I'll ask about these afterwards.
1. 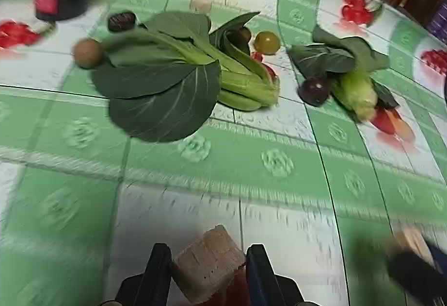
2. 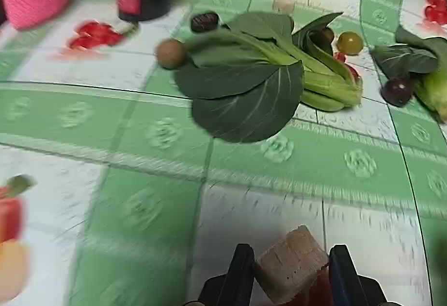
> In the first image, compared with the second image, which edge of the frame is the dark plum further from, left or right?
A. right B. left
A
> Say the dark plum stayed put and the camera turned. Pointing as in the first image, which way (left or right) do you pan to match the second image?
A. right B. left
B
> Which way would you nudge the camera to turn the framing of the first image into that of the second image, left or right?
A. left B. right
A
